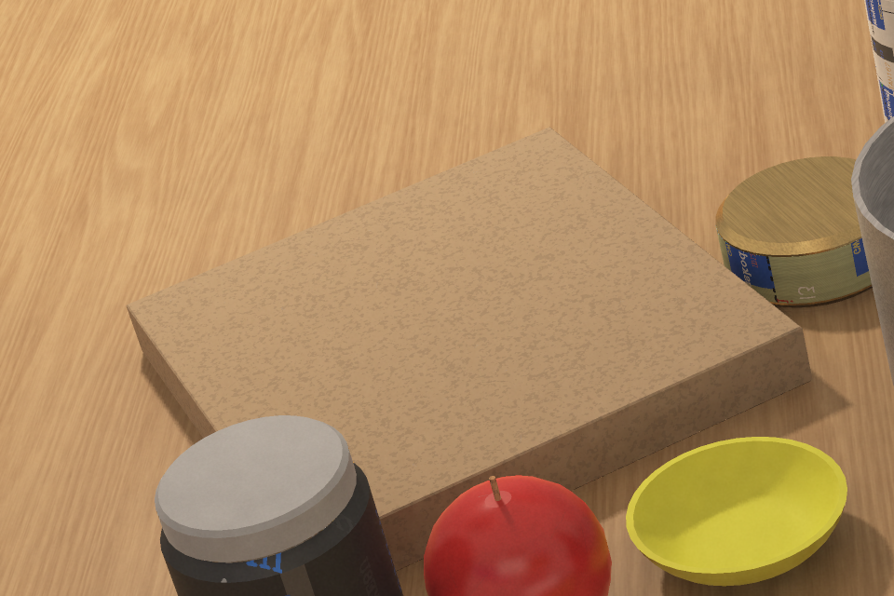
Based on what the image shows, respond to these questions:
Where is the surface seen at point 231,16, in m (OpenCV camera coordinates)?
(-0.136, -0.178, 1.611)

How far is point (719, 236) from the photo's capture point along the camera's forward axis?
3.867 ft

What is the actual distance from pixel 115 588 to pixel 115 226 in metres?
0.340

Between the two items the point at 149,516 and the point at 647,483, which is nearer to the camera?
the point at 647,483

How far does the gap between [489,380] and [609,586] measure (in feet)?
0.520

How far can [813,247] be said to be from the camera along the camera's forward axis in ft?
3.753

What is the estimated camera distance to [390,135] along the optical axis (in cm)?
141.4

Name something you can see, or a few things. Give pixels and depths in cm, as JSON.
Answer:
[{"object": "box", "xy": [478, 333], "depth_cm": 115.6}, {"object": "can", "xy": [796, 233], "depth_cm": 115.3}]

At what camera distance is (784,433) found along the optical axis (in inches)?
42.69

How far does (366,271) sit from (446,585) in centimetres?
29.2

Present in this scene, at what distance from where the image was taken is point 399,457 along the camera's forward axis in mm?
1086

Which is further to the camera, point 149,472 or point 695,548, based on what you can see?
point 149,472

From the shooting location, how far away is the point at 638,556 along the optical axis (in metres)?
1.036

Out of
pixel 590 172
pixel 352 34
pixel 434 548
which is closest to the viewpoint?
pixel 434 548

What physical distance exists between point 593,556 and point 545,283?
0.772ft

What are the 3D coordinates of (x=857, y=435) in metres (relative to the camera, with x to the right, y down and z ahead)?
(0.172, 0.058, 1.071)

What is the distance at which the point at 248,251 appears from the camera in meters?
1.338

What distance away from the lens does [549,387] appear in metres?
1.104
